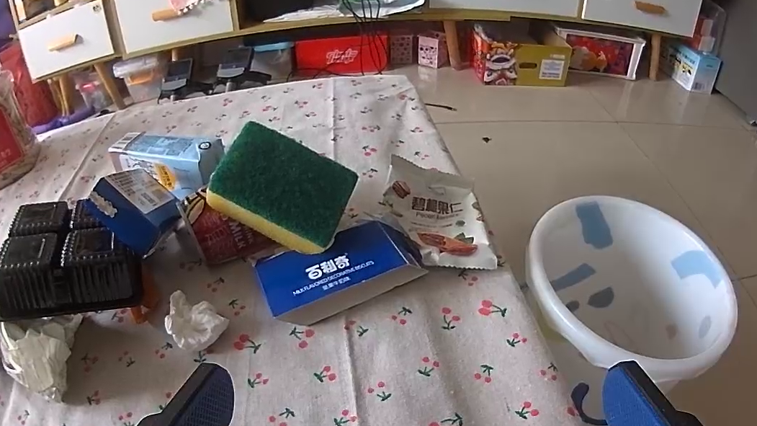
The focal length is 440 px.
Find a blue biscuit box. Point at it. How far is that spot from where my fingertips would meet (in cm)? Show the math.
Where the fingertips would meet: at (423, 362), depth ≈ 12.9 cm
Blue biscuit box: at (338, 277), depth ≈ 26.8 cm
Ahead = object depth - fingertip depth = 26.8 - 12.9 = 13.9 cm
Right of the fingertips ≈ -5.1 cm
Down from the fingertips ≈ -1.4 cm
Straight-line distance = sqrt(ahead^2 + right^2 + down^2) = sqrt(13.9^2 + (-5.1)^2 + (-1.4)^2) = 14.9 cm
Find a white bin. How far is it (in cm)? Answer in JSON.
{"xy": [634, 288], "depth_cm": 42.6}
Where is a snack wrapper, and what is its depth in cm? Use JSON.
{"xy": [439, 216], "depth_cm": 34.2}
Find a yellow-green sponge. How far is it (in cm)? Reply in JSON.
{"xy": [281, 184], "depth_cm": 27.1}
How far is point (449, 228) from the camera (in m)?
0.333
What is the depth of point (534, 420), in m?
0.226
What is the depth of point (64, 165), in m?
0.389
